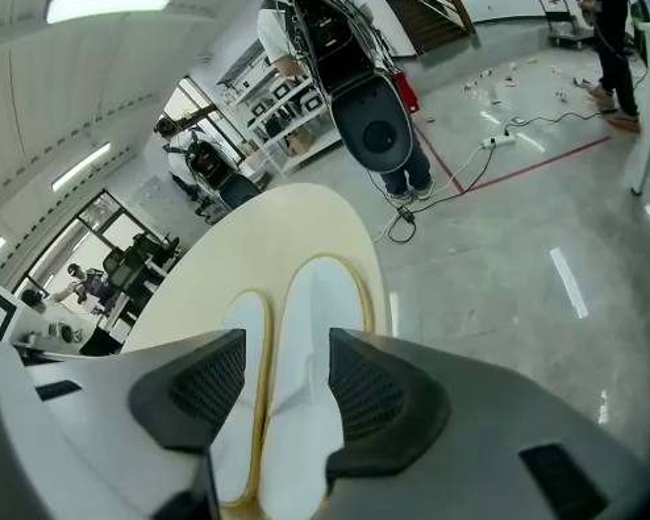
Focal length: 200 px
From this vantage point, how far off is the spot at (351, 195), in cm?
About 191.2 cm.
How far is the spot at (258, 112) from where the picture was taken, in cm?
About 246.7 cm.
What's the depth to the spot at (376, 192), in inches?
About 67.2 in.
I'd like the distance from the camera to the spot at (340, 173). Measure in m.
About 2.308 m.
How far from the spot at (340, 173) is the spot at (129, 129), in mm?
About 4427 mm.
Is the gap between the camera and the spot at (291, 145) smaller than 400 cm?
Yes.
